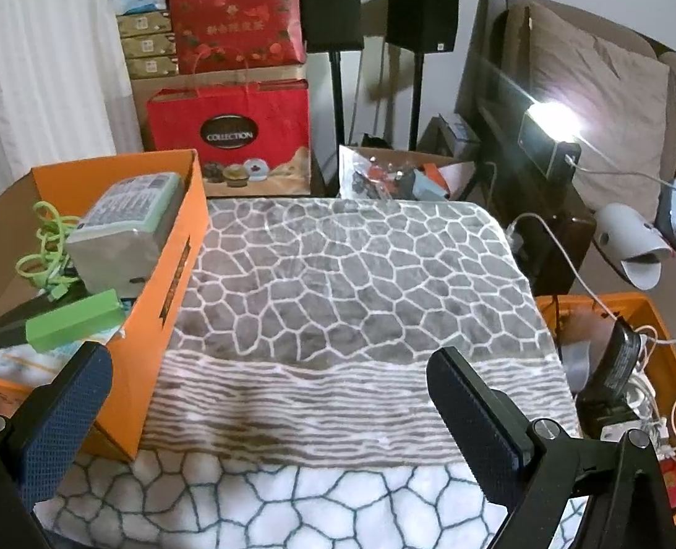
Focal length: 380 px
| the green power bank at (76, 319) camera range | 26.6 cm |
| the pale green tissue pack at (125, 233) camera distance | 26.4 cm |
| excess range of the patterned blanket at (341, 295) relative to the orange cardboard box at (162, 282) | 9.9 cm |
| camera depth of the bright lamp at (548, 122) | 58.0 cm |
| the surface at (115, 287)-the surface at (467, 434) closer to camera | the surface at (467, 434) |
